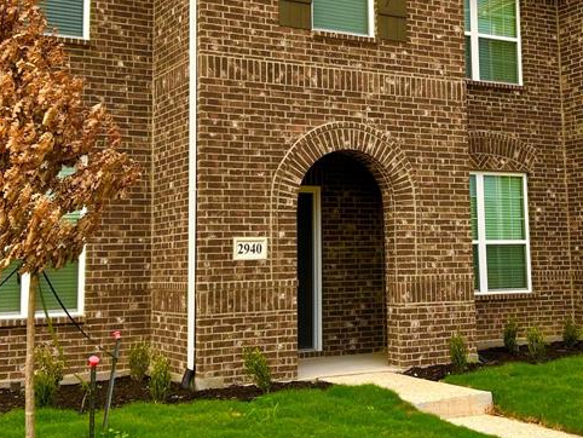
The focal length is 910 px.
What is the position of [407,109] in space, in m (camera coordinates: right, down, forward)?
(1.67, -1.58, 12.94)

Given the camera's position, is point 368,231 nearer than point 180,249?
No

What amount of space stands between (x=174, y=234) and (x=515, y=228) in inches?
259

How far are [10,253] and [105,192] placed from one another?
0.92 m

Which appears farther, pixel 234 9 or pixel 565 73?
pixel 565 73

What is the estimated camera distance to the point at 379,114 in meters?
12.7

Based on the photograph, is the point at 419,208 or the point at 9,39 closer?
the point at 9,39

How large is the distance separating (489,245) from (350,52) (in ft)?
15.5

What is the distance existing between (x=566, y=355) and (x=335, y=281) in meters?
3.84

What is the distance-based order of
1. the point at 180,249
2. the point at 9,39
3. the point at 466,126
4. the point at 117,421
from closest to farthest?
the point at 9,39 → the point at 117,421 → the point at 180,249 → the point at 466,126

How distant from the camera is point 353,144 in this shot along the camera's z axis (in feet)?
41.0

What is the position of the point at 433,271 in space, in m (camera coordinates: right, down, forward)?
(2.03, 0.75, 12.93)

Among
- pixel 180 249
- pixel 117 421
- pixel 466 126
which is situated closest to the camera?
pixel 117 421

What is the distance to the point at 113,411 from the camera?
1013cm

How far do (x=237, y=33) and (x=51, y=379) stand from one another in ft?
15.7

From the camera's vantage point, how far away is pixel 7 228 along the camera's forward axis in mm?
7623

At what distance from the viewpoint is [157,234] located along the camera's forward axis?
1259cm

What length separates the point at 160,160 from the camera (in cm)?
1266

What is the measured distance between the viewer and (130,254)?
12.7 meters

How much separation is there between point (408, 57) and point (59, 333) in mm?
6090

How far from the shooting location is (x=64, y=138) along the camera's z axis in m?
7.79

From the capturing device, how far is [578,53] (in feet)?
52.8

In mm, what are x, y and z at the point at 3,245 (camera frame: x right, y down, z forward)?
(-2331, 195, 7655)
